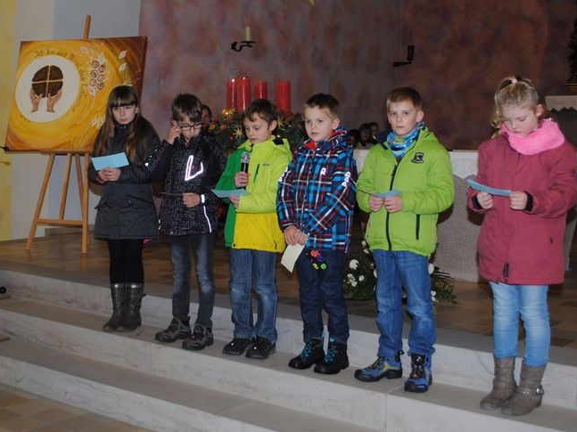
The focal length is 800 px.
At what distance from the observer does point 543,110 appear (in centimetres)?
289

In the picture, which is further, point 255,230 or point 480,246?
point 255,230

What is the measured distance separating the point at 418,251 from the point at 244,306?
0.95m

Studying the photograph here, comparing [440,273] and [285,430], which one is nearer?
[285,430]

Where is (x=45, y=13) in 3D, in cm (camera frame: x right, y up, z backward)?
(-221, 184, -725)

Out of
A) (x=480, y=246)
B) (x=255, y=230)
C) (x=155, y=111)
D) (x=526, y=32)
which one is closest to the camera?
(x=480, y=246)

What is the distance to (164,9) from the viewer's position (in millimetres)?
7829

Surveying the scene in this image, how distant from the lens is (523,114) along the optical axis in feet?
9.17

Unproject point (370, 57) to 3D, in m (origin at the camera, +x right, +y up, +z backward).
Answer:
(1.12, 2.16, -10.88)

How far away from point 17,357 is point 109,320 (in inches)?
21.0

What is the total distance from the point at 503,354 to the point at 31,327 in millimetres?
2898

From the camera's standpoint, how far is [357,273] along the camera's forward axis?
4.51 meters

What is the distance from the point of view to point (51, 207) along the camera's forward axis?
730 cm

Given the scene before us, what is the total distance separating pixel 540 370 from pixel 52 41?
5.05 m

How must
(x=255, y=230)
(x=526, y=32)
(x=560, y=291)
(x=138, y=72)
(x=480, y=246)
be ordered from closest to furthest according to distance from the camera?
(x=480, y=246) → (x=255, y=230) → (x=560, y=291) → (x=138, y=72) → (x=526, y=32)

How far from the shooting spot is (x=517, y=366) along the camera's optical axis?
3.11m

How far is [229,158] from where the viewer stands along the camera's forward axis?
3768 millimetres

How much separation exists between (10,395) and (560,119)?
268 inches

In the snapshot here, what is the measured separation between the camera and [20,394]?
4.23m

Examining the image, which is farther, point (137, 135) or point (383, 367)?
point (137, 135)

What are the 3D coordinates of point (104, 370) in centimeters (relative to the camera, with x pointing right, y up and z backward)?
(-95, -80, -413)

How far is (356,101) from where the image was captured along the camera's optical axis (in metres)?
10.6

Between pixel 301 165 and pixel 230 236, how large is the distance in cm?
52
